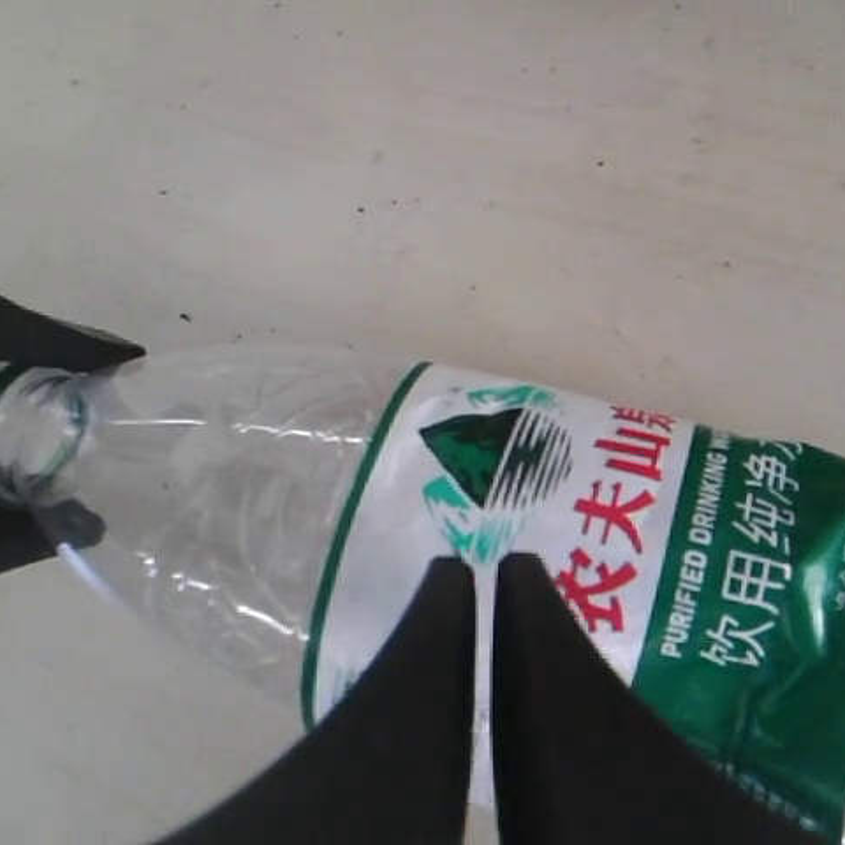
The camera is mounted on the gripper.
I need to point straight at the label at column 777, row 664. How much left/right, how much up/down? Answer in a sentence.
The gripper is lined up with the label at column 777, row 664 once it moves 1.7 in to the right and 0.4 in down.
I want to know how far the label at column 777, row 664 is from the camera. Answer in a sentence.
The label at column 777, row 664 has a depth from the camera of 5.0 in.
